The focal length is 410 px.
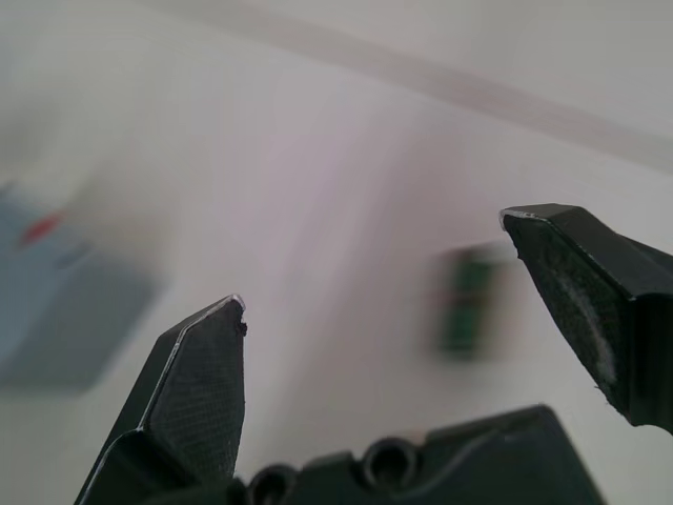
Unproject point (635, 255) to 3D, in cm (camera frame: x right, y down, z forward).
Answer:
(4.9, 0.1, 6.7)

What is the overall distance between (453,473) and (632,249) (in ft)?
0.164

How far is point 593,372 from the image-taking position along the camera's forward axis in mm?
73

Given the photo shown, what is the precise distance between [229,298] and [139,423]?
44 millimetres

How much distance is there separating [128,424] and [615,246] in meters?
0.086

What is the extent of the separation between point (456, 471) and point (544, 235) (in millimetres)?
55

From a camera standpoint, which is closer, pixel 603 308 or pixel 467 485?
pixel 467 485

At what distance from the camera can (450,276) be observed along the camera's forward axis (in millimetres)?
160

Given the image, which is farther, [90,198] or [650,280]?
[90,198]

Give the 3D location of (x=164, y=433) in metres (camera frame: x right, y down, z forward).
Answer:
(-0.028, 0.030, 0.067)

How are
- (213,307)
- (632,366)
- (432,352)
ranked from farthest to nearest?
(432,352)
(213,307)
(632,366)

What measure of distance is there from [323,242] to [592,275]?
0.389ft

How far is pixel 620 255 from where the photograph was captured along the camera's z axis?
0.221 feet

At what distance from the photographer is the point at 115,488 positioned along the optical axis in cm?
6.1

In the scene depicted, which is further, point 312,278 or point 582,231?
point 312,278

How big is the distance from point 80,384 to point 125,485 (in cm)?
12.2

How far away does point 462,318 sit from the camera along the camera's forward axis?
15.3 centimetres

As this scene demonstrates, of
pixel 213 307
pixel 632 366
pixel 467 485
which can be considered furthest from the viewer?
pixel 213 307

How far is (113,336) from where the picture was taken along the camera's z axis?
0.167 meters

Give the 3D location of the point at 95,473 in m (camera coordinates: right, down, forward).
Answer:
(-0.036, 0.034, 0.061)

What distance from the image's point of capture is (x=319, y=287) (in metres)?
0.169

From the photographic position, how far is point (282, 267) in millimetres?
173

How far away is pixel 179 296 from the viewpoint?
17.1cm
